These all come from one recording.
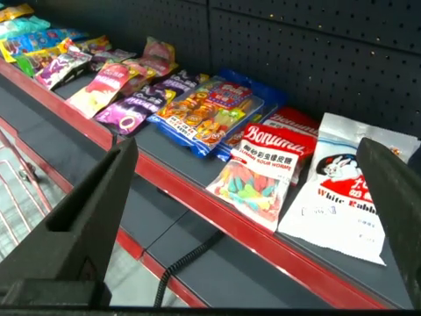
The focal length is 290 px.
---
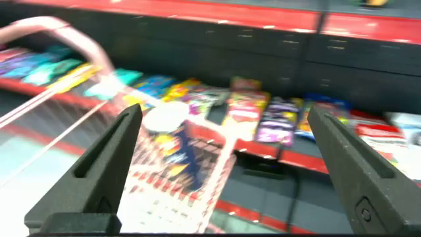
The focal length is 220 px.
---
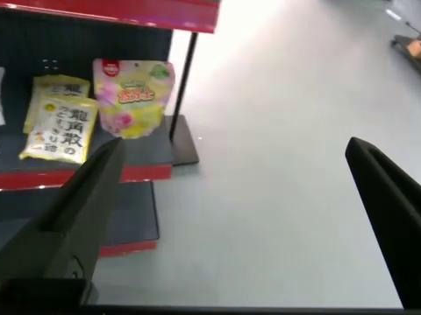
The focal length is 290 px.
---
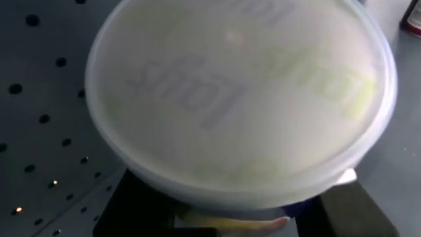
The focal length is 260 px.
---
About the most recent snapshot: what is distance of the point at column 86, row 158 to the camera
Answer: 20.6 cm
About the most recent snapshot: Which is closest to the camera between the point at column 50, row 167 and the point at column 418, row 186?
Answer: the point at column 50, row 167
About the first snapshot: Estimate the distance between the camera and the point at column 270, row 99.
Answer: 59.9 cm
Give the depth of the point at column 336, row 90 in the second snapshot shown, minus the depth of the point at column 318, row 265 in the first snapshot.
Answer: 43.9 cm
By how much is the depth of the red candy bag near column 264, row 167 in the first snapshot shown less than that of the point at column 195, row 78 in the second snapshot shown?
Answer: 55.2 cm
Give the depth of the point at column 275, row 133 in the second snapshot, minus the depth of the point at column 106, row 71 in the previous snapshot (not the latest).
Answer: 11.9 cm
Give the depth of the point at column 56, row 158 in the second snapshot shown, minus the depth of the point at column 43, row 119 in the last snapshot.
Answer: 108.1 cm
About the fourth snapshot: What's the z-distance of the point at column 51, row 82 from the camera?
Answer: 15.8 cm
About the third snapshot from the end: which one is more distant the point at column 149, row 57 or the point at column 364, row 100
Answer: the point at column 149, row 57
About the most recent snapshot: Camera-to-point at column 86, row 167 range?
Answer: 21.0 cm
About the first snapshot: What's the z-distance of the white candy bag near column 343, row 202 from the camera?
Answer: 39.8 cm
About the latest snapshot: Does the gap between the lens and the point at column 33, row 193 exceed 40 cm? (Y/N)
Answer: N
